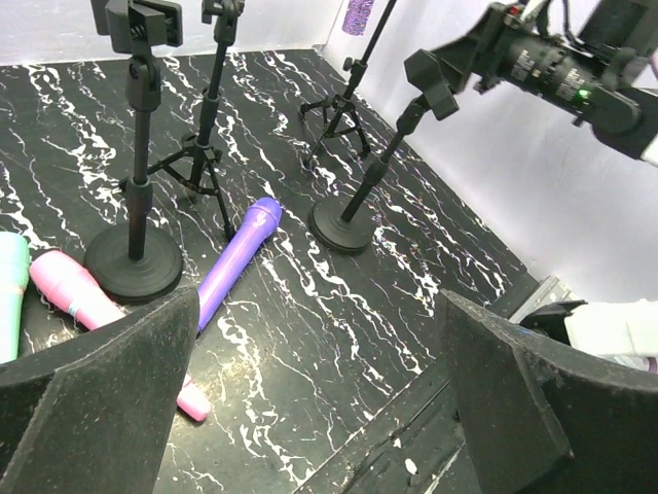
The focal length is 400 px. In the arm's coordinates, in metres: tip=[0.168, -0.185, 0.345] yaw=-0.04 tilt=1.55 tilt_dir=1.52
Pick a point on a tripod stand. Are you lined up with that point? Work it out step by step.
Tripod stand: pixel (197, 148)
Spot straight below the gripper: (187, 465)
Offset right in the picture ≈ -0.071 m (measured parallel to the ground, though from here the point appears right of the landing spot)
Offset up in the picture ≈ 0.336 m
Picture right, in the arm's axes = (cos(yaw), sin(yaw)) = (cos(-0.04), sin(-0.04)) = (0.999, -0.040)
Picture up, in the arm's axes = (-sin(yaw), cos(yaw)) = (0.040, 0.999)
Move = offset right · picture right + offset up · picture up = -0.071 · (0.999, -0.040) + 0.336 · (0.040, 0.999) = (-0.057, 0.339) m
New position = tip + move = (0.168, -0.185) + (-0.057, 0.339) = (0.111, 0.154) m
Length of the move = √((-0.057)² + 0.339²) = 0.344 m
Lined up (within 0.02 m)? 0.344 ≥ 0.02, so no
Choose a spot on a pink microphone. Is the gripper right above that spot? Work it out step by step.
Pink microphone: pixel (60, 278)
Spot straight below the gripper: (187, 465)
Offset right in the picture ≈ -0.164 m
Offset up in the picture ≈ 0.151 m
Picture right, in the arm's axes = (cos(yaw), sin(yaw)) = (cos(-0.04), sin(-0.04)) = (0.999, -0.040)
Picture up, in the arm's axes = (-sin(yaw), cos(yaw)) = (0.040, 0.999)
Move = offset right · picture right + offset up · picture up = -0.164 · (0.999, -0.040) + 0.151 · (0.040, 0.999) = (-0.158, 0.157) m
New position = tip + move = (0.168, -0.185) + (-0.158, 0.157) = (0.010, -0.028) m
Length of the move = √((-0.158)² + 0.157²) = 0.223 m
Lined up (within 0.02 m)? 0.223 ≥ 0.02, so no
